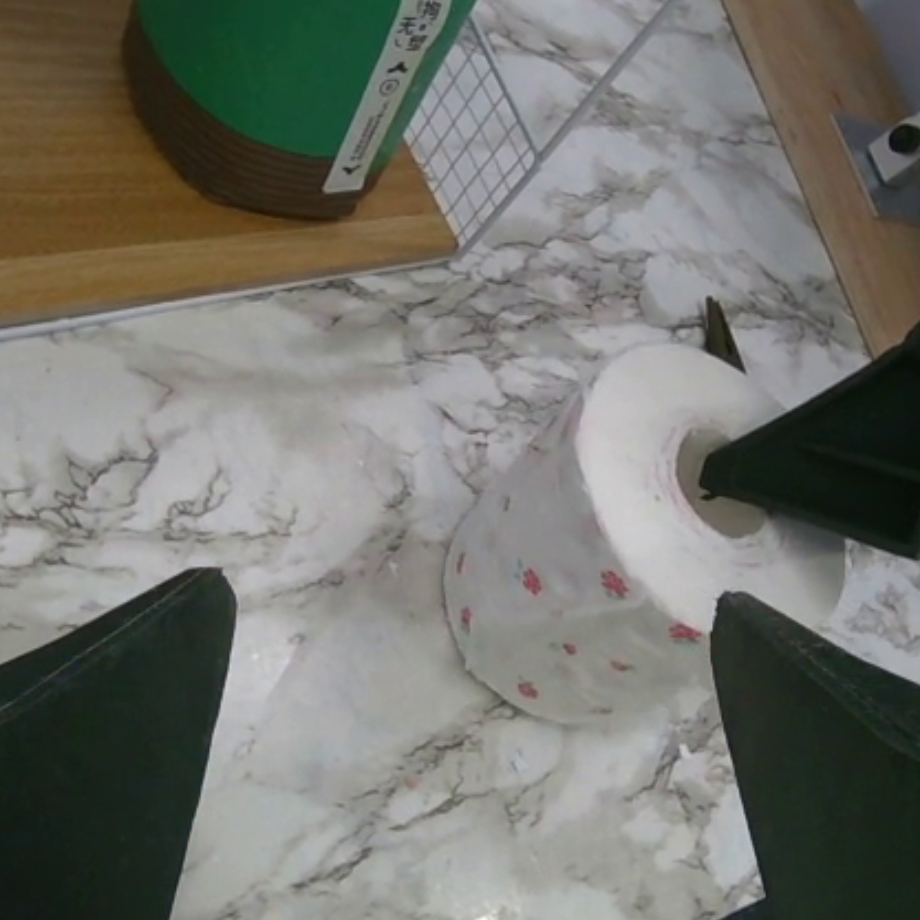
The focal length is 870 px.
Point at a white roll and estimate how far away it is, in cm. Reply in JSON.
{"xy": [592, 561], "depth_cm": 27.0}
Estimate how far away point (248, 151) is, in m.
0.33
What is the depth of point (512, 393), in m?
0.42
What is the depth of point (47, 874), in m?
0.09
